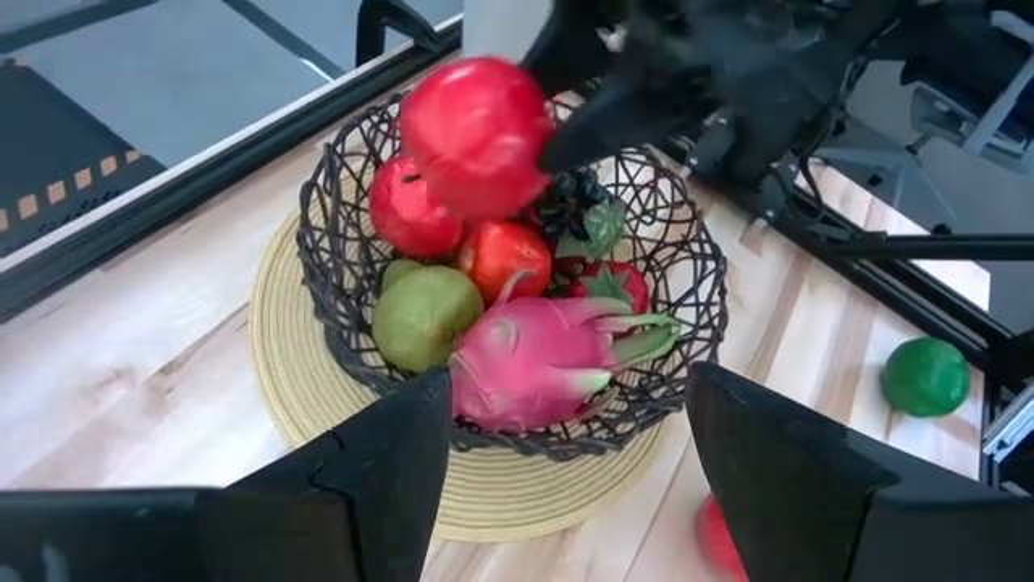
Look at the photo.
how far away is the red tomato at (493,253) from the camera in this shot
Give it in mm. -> 396 millimeters
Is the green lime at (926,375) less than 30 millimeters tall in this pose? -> no
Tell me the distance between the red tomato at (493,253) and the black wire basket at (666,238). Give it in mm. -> 173 millimeters
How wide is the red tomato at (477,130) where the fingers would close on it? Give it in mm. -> 70 millimeters
